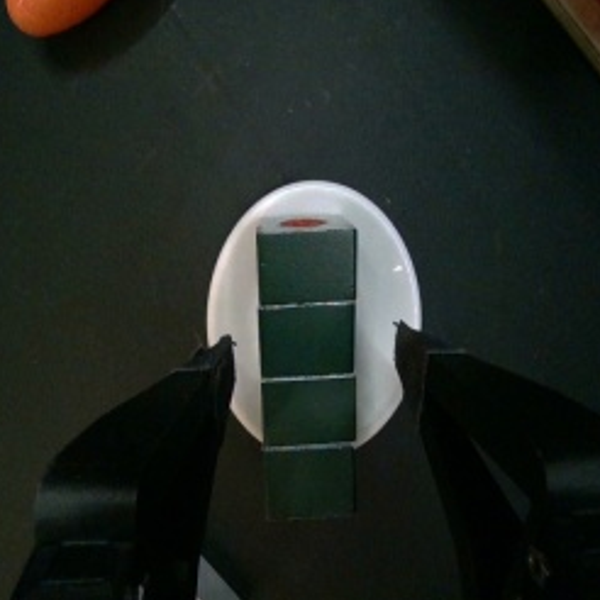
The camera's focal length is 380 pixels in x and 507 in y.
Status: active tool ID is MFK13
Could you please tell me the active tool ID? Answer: The active tool ID is MFK13.
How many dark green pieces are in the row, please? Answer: Four pieces
In this photo, does the spot at (262, 159) lie less than 4 in from the point the shot was taken from? Answer: no
How far does the small white plate at (237, 284) lie from the point of view of this shot? I need it in inches. Answer: 5.9 in
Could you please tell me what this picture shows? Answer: It shows a row of dark green block-like pieces over a white oval dish on a dark surface, with black gripper jaws on either side.
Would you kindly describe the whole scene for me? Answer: A white, rounded dish sits on a dark surface, with a column of dark green pieces in front of it; the farthest piece has a pale top with a red oval on it. Two black gripper jaws reach in from the bottom on either side. Part of a smooth orange object is visible at the top left, and a brownish edge shows at the top right.
